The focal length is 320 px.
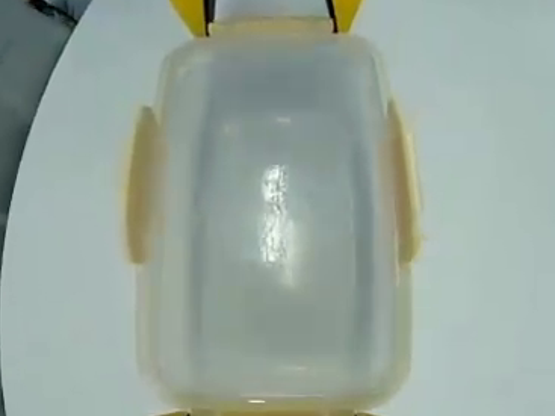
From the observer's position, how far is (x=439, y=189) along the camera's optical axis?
0.196 meters

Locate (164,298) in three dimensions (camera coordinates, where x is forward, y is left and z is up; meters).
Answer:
(0.177, 0.068, -0.053)

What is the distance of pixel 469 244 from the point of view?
0.607ft

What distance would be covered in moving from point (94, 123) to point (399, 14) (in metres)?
0.288

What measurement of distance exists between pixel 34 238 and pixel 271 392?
21.5 centimetres

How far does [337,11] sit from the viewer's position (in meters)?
0.134

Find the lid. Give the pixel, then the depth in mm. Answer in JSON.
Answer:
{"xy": [269, 200], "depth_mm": 191}

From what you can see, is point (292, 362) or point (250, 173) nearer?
point (292, 362)

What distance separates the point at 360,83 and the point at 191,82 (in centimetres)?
12.3

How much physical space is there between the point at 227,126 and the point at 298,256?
0.319ft

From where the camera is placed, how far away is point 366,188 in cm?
19.2

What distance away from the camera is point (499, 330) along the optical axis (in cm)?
16.7

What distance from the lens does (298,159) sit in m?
0.199

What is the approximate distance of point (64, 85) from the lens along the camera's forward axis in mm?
246

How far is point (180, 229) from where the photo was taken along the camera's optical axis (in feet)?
0.611

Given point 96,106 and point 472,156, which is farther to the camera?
point 96,106

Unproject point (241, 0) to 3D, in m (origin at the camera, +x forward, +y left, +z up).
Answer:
(0.259, 0.032, 0.202)

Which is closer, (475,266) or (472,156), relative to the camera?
(475,266)
